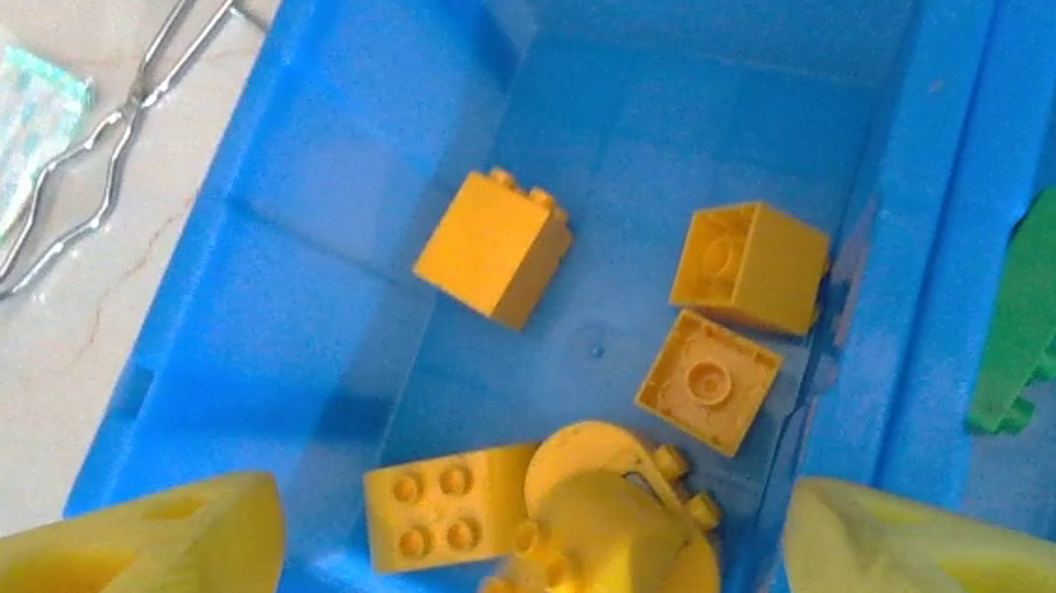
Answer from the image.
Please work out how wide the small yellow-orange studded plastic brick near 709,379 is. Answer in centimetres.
3.2

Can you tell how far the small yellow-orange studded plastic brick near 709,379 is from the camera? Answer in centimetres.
21.9

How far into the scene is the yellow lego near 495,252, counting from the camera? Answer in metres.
0.228

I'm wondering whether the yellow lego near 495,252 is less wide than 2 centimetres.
nope

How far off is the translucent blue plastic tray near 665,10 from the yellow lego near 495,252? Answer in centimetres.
9.6

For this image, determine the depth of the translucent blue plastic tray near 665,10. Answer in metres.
0.237

